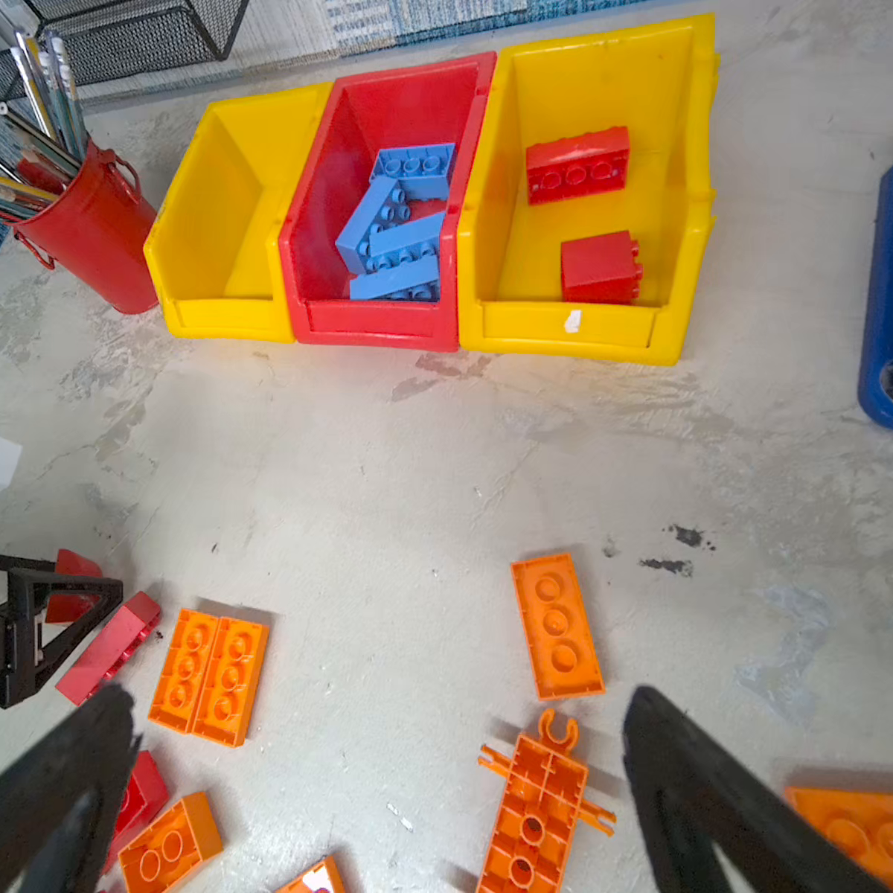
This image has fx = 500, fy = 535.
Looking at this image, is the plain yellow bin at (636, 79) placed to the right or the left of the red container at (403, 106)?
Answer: Right.
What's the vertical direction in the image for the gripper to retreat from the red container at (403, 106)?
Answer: Down.
